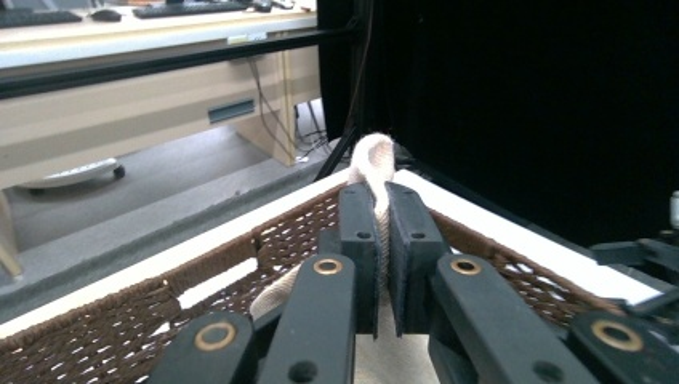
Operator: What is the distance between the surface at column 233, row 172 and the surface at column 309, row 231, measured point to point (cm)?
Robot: approx. 154.7cm
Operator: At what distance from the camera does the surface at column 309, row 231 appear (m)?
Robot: approx. 0.376m
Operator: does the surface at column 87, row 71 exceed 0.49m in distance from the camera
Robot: yep
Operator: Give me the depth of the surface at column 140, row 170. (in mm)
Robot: approx. 1837mm
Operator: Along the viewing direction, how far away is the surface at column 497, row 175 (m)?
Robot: approx. 1.376m
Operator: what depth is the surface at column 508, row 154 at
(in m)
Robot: approx. 1.309m
